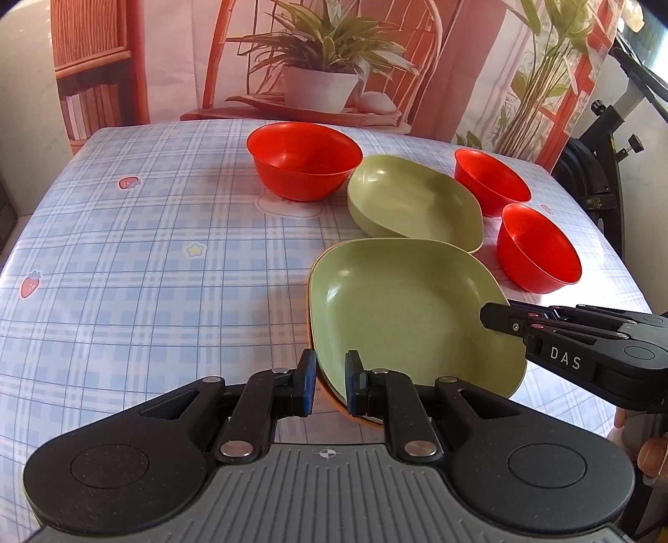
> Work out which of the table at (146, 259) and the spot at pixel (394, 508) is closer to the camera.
the spot at pixel (394, 508)
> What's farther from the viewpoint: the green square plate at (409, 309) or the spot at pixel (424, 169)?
the spot at pixel (424, 169)
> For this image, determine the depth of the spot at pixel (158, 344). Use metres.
0.194 metres
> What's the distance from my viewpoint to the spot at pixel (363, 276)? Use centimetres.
22.9 centimetres
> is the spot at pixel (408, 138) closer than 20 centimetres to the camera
no
